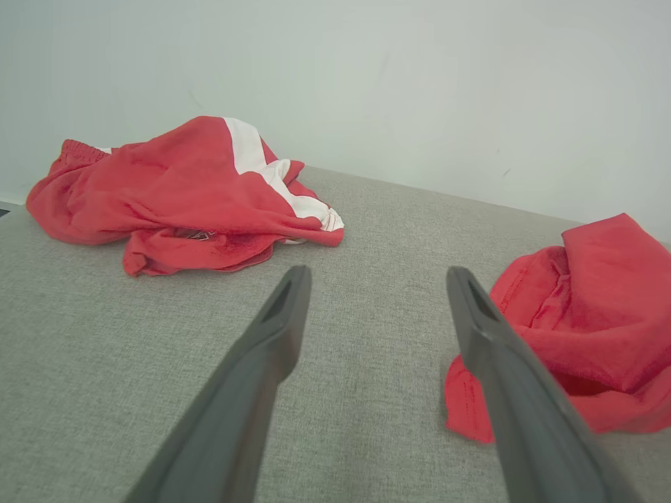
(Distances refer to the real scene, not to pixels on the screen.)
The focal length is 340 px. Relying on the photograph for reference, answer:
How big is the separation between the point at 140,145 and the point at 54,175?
3.16 inches

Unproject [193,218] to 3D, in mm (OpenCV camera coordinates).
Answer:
(-103, -24, 256)

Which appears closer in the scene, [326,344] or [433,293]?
[326,344]

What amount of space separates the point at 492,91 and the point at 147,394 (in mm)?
618

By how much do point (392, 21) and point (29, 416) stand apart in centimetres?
60.8

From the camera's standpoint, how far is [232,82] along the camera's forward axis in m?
0.589

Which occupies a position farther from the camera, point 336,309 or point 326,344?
point 336,309

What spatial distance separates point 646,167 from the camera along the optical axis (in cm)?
56.6

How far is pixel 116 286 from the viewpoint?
23.4 cm

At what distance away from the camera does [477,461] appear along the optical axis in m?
0.165

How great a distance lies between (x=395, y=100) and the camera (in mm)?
572

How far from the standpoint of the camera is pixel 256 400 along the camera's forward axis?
0.068m

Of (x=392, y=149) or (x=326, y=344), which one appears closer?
(x=326, y=344)

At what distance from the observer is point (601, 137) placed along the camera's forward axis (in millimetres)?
554

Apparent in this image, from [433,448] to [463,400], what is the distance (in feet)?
0.103

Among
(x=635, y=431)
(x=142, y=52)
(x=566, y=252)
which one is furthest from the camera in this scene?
(x=142, y=52)

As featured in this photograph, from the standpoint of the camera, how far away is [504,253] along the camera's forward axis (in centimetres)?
31.9

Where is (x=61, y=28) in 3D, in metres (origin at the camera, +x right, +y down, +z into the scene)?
(-0.449, -0.366, 0.576)

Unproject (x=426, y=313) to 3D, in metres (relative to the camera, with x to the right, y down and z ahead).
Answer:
(0.066, 0.045, 0.239)

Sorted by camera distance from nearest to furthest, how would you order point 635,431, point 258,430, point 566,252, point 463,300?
point 258,430, point 463,300, point 635,431, point 566,252

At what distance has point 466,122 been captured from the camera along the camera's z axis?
0.575m

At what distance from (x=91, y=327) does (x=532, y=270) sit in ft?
1.100

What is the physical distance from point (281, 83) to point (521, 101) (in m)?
0.406
